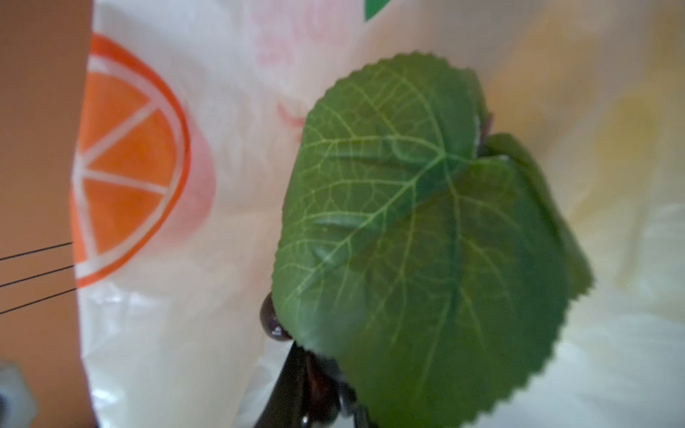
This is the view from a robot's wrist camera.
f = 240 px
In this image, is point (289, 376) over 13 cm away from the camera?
no
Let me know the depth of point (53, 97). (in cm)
29 cm
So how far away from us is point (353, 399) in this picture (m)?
0.06 m
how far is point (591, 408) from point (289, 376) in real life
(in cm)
21 cm
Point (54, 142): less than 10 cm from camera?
no
